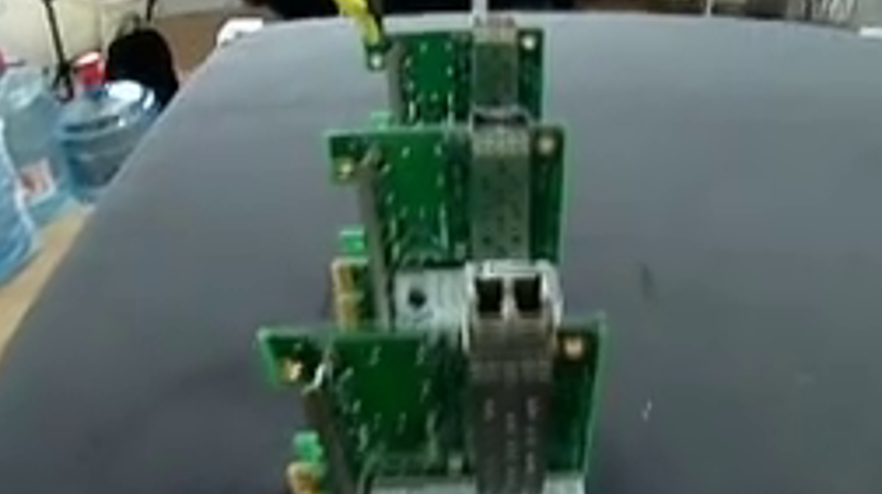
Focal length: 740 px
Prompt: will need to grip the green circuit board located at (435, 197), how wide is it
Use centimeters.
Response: 5.4

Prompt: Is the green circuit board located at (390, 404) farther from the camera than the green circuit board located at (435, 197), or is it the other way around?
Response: green circuit board located at (435, 197)

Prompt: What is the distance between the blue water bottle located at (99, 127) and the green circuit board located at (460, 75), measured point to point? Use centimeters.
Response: 147.5

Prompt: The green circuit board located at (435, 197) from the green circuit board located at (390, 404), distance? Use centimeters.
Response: 7.6

